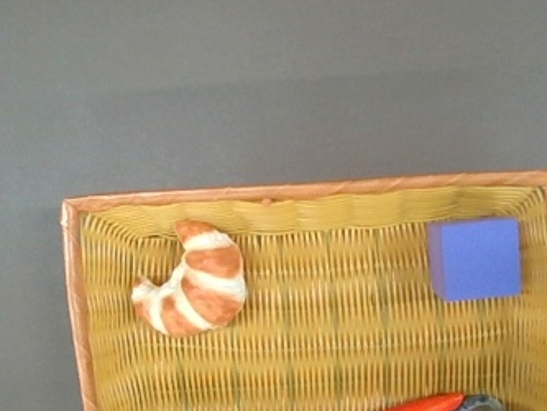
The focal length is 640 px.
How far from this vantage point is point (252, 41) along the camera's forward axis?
1.880 ft

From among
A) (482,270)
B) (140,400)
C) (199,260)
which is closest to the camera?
(482,270)

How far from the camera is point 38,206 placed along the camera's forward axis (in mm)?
585

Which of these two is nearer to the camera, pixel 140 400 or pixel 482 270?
pixel 482 270

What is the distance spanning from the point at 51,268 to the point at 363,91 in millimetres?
317

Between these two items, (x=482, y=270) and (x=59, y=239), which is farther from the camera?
(x=59, y=239)

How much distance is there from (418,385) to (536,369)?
10.2 cm

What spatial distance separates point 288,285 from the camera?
21.98 inches

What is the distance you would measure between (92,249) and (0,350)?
14.4 centimetres

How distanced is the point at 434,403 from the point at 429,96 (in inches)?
10.50

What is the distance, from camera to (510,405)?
20.82 inches

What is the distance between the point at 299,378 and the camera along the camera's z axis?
553mm

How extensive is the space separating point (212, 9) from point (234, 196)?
6.94 inches

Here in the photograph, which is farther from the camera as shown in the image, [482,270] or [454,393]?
[454,393]

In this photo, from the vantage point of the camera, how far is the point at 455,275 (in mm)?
484

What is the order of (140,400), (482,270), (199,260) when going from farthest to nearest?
(140,400) → (199,260) → (482,270)

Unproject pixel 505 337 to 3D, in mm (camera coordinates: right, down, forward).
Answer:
(203, 116, 534)

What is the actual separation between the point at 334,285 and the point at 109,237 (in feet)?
0.64

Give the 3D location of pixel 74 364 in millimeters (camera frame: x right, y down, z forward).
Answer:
(-179, 144, 578)

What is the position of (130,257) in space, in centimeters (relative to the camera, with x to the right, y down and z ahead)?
(-12.4, 4.7, 56.6)

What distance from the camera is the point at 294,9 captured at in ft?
1.87

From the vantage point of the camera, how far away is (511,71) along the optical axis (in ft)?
1.81

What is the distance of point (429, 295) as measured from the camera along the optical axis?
54.6 cm
